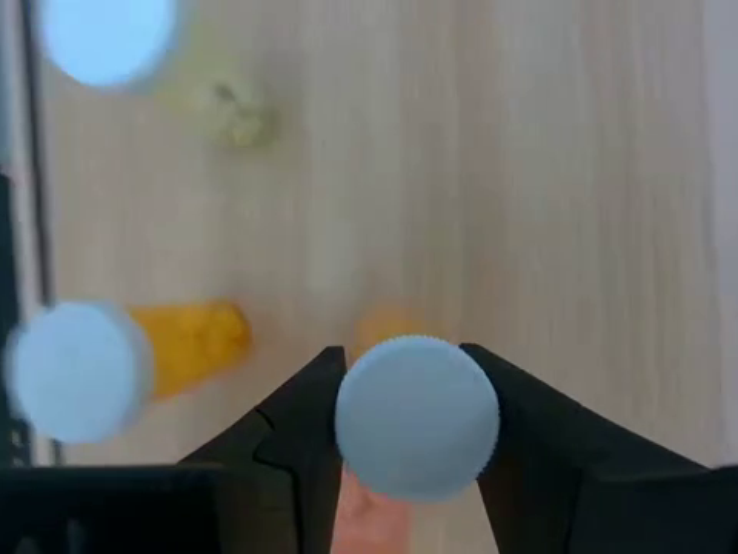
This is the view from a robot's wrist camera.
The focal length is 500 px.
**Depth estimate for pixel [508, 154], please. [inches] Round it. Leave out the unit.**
5

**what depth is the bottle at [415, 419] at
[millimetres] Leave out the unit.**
79

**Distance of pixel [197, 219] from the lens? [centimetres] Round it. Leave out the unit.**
15

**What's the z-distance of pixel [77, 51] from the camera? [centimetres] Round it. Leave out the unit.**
9

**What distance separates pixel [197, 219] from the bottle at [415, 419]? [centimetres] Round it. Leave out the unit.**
10

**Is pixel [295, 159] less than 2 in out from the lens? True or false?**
False

